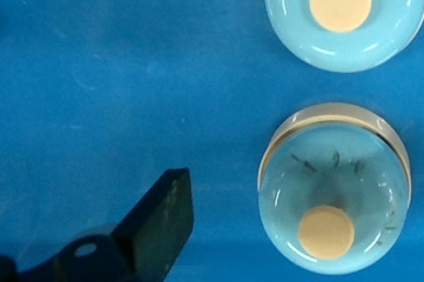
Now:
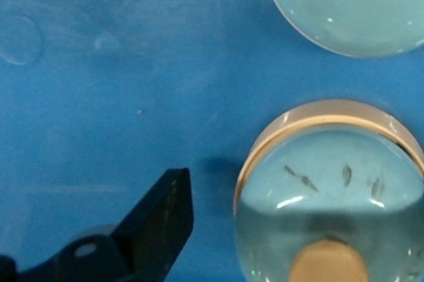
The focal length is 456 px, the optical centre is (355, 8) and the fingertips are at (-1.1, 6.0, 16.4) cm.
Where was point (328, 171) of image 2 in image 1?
[322, 156]
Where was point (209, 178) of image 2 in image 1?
[239, 166]
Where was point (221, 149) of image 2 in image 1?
[247, 144]
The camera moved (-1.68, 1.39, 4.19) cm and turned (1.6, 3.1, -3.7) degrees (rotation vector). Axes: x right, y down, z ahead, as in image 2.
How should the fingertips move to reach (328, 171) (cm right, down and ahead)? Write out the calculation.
Same point in image 1: (322, 156)
Lens distortion: small
With the camera's turn undone = (322, 156) rotated by (-1.6, -3.1, 3.7) degrees = (287, 168)
Disparity in x = 287 - 328 = -41 px
Pixels from centre = 287 - 355 = -68 px
Depth = (focal length * move right - pixels from centre * move ahead) / disparity = (456 * (-1.68) - (-68) * 4.19) / (-41) = (-766.08 - (-284.92)) / (-41) = -481.16 / (-41) = 11.7 cm
Right of the camera = (x - centre x) * depth / focal length = (328 - 355) * 11.7 / 456 = -0.7 cm
Down from the camera = (y - centre y) * depth / focal length = (171 - 8) * 11.7 / 456 = 4.2 cm
Offset = (right, down, depth) - fingertips = (-0.7, 4.2, 11.7) - (-1.1, 6.0, 16.4) = (0.4, -1.8, -4.7) cm
If I closed now, would that point be between the fingertips? no
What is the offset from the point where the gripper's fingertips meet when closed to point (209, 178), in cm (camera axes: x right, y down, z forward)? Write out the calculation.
Same point in image 1: (239, 166)
Lens distortion: small
With the camera's turn undone = (239, 166) rotated by (-1.6, -3.1, 3.7) degrees = (200, 174)
Disparity in x = 200 - 209 = -9 px, too small to triangulate
Depth by eye: about 15.5 cm
Right of the camera = (x - centre x) * depth / focal length = (209 - 355) * 15.5 / 456 = -5.0 cm
Down from the camera = (y - centre y) * depth / focal length = (178 - 8) * 15.5 / 456 = 5.8 cm
Offset = (right, down, depth) - fingertips = (-5.0, 5.8, 15.5) - (-1.1, 6.0, 16.4) = (-3.9, -0.2, -0.9) cm
If I closed now, would that point be between the fingertips? maybe
